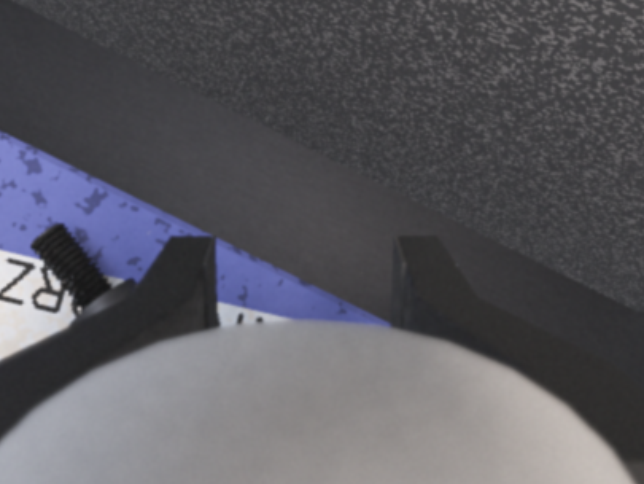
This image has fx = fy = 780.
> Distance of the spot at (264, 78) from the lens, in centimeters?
Maybe 94.5 centimeters.
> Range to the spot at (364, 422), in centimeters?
5.3 centimeters, roughly.
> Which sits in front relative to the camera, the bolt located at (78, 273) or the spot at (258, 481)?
The spot at (258, 481), by the look of it.
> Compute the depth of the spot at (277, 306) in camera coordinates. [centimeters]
24.6 centimeters, roughly.
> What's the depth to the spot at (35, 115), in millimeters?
1138 millimeters, roughly.
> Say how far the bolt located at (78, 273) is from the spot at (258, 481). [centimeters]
Somewhere around 19.0 centimeters.
